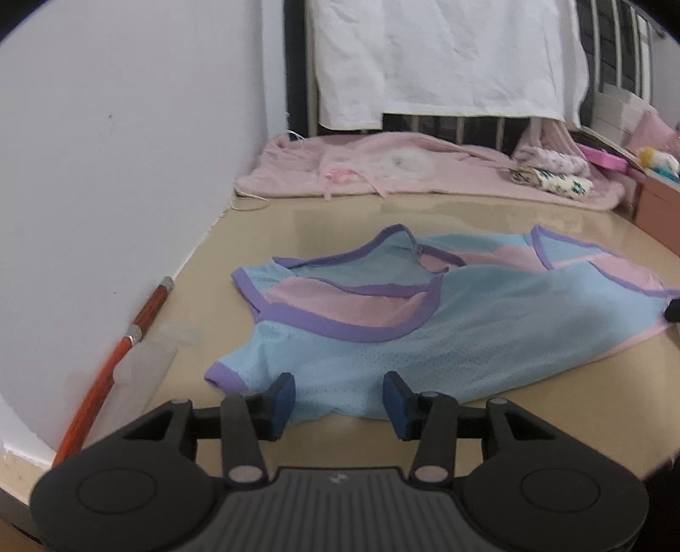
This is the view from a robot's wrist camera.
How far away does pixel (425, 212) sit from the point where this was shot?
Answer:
~42.3 centimeters.
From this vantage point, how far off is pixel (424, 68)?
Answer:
~58.5 centimeters.
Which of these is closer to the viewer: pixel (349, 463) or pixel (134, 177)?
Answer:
Pixel (349, 463).
